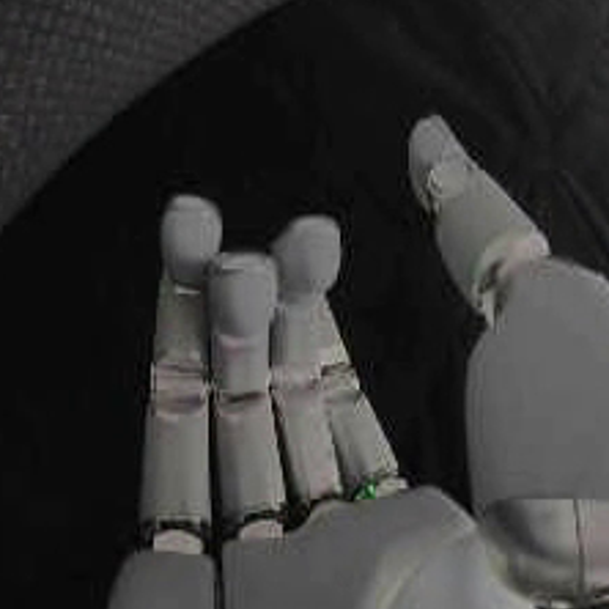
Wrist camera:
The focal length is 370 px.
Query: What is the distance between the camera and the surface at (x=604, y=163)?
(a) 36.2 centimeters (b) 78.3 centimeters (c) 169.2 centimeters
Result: (b) 78.3 centimeters
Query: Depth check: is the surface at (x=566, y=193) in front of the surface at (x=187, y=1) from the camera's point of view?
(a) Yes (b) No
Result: (b) No
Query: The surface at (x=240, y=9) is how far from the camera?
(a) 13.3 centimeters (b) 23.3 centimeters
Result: (b) 23.3 centimeters
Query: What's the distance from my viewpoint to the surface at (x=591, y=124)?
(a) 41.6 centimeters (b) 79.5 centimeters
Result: (b) 79.5 centimeters
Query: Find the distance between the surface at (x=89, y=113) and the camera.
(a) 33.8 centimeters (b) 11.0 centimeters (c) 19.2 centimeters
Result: (c) 19.2 centimeters
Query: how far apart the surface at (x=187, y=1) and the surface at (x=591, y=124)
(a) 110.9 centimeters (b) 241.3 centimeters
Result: (a) 110.9 centimeters
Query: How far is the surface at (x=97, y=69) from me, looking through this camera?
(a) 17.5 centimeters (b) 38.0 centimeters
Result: (a) 17.5 centimeters
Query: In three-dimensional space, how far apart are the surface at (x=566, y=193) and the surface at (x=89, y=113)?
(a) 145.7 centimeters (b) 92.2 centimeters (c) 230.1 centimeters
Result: (b) 92.2 centimeters
